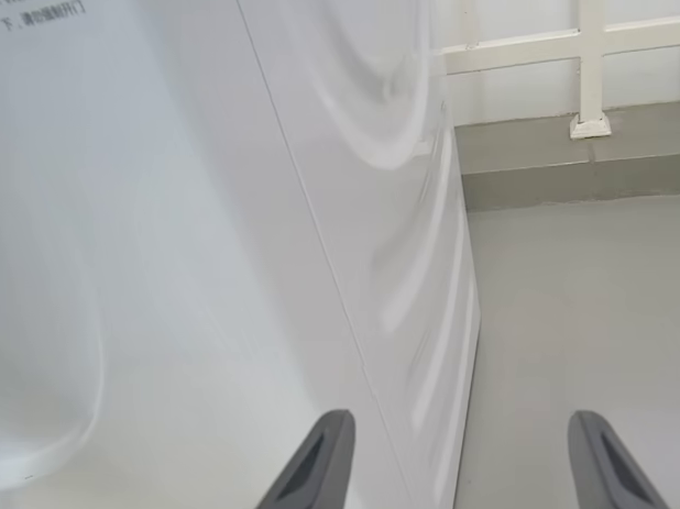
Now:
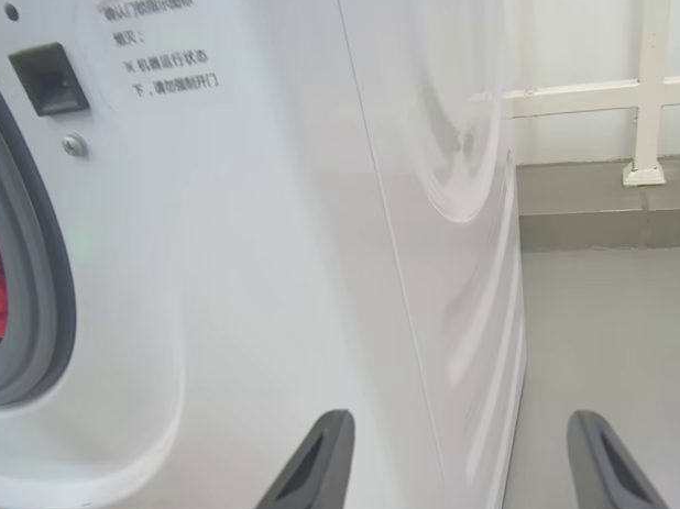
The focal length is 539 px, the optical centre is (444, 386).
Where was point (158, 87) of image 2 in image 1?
[26, 19]
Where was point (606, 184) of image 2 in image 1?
[553, 138]
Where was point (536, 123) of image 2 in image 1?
[481, 80]
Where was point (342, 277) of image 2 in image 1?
[242, 211]
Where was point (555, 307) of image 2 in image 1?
[507, 263]
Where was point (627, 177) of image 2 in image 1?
[574, 130]
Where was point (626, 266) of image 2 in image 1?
[576, 219]
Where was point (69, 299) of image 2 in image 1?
out of view
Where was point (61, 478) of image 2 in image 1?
[0, 455]
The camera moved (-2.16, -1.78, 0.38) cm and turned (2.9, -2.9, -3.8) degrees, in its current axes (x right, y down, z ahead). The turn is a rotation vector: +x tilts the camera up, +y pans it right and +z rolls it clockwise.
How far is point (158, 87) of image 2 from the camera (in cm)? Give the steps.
In image 1: (26, 19)
Lens distortion: too large to triangulate
Depth: about 15.7 cm
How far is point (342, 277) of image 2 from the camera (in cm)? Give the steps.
In image 1: (242, 211)
Lens distortion: small
With the camera's turn undone = (242, 211) rotated by (-2.9, 2.9, 3.8) degrees = (286, 232)
Parallax in x = 286 - 342 = -56 px
Pixels from centre = 286 - 444 = -158 px
Depth = (focal length * move right - pixels from centre * move ahead) / parallax = (539 * (-2.16) - (-158) * 0.38) / (-56) = (-1164.24 - (-60.04)) / (-56) = -1104.2 / (-56) = 19.7 cm
